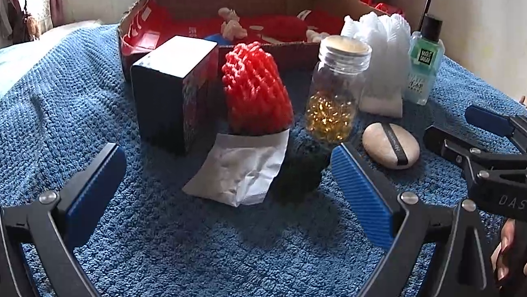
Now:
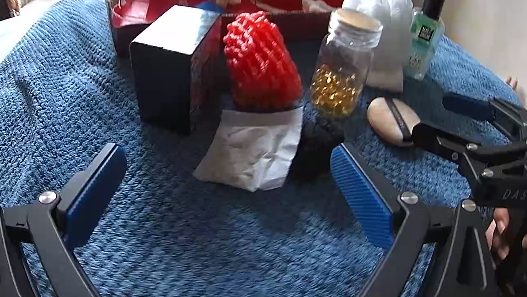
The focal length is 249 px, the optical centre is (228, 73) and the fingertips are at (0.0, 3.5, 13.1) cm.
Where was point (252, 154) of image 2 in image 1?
[238, 173]
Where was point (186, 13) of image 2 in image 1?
[187, 42]
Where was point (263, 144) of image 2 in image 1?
[249, 163]
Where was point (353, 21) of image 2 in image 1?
[342, 46]
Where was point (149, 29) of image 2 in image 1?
[149, 55]
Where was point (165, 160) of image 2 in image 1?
[158, 175]
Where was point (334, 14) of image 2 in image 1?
[324, 41]
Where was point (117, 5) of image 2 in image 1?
[126, 35]
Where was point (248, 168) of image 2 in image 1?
[233, 185]
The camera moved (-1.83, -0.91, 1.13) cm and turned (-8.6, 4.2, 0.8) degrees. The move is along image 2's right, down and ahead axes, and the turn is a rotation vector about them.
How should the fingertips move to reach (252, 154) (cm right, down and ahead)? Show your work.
Match in image 1: (238, 173)
Lens distortion: small
Corrected for the turn = (238, 173) rotated by (8.6, -4.2, -0.8) degrees = (221, 132)
Parallax in x = 221 − 252 = -31 px
Pixels from centre = 221 − 228 = -7 px
Depth = (focal length × move right − pixels from centre × move ahead) / parallax = (249 × (-1.83) − (-7) × 1.13) / (-31) = (-455.67 − (-7.91)) / (-31) = -447.76 / (-31) = 14.4 cm
Right of the camera ≈ 1.4 cm
Down from the camera ≈ 4.9 cm
Offset = (right, down, depth) − fingertips = (1.4, 4.9, 14.4) − (0.0, 3.5, 13.1) = (1.4, 1.4, 1.3) cm
Between the fingers? maybe
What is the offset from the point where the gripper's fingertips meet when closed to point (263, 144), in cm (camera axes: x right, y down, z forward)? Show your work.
Match in image 1: (249, 163)
Lens distortion: small
Corrected for the turn = (249, 163) rotated by (8.6, -4.2, -0.8) degrees = (231, 122)
Parallax in x = 231 − 263 = -32 px
Pixels from centre = 231 − 228 = 3 px
Depth = (focal length × move right − pixels from centre × move ahead) / parallax = (249 × (-1.83) − 3 × 1.13) / (-32) = (-455.67 − 3.39) / (-32) = -459.06 / (-32) = 14.3 cm
Right of the camera ≈ 2.1 cm
Down from the camera ≈ 4.2 cm
Offset = (right, down, depth) − fingertips = (2.1, 4.2, 14.3) − (0.0, 3.5, 13.1) = (2.1, 0.7, 1.2) cm
Between the fingers? maybe
